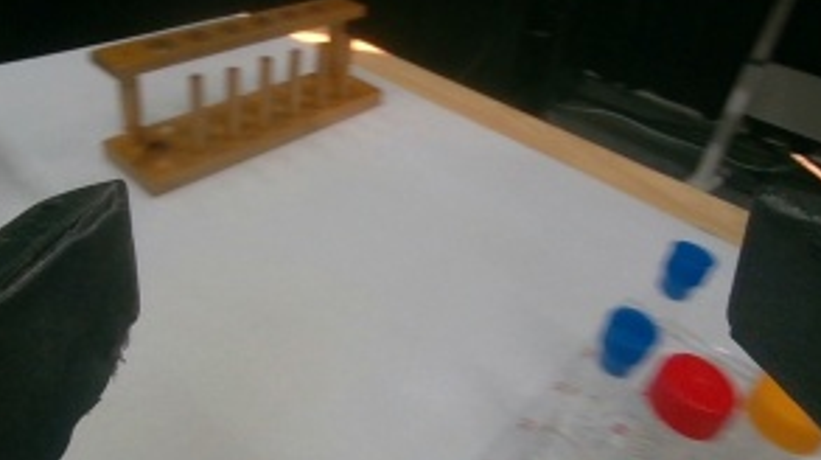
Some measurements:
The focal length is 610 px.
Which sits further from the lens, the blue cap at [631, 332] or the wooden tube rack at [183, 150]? the wooden tube rack
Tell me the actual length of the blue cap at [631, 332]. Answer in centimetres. 2.1 centimetres
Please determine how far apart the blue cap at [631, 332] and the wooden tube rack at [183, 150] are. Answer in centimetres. 34.0 centimetres
